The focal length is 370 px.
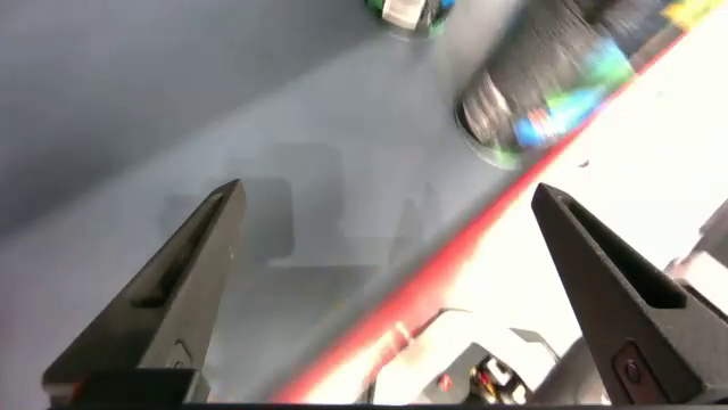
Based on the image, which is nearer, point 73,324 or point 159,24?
point 73,324

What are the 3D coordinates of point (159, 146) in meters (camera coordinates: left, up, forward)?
(0.119, 0.039, 0.217)

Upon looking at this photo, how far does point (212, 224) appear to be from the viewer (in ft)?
0.327

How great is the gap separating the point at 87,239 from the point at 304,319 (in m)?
0.120

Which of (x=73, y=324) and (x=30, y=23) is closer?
(x=73, y=324)

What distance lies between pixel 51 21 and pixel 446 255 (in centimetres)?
29.0

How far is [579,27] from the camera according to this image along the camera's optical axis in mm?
156

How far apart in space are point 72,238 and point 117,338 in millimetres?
163

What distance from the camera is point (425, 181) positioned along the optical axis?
234 millimetres

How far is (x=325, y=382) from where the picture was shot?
7.61 inches

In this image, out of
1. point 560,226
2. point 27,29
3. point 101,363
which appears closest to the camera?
point 101,363

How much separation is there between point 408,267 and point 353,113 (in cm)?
10.7

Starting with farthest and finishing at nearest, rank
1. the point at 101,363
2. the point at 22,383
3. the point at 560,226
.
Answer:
the point at 22,383
the point at 560,226
the point at 101,363

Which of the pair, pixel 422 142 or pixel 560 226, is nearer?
pixel 560 226

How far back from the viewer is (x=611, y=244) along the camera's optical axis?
98 mm

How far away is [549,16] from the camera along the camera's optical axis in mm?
163

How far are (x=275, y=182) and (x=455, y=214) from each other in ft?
0.360

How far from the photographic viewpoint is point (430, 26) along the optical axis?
0.275 meters

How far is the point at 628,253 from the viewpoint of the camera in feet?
0.307

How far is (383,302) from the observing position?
0.205 m

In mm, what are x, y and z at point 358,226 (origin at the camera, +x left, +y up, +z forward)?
(2, -8, 217)

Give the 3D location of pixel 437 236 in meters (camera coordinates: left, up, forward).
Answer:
(-0.044, -0.014, 0.222)

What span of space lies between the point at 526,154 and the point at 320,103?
0.142 metres
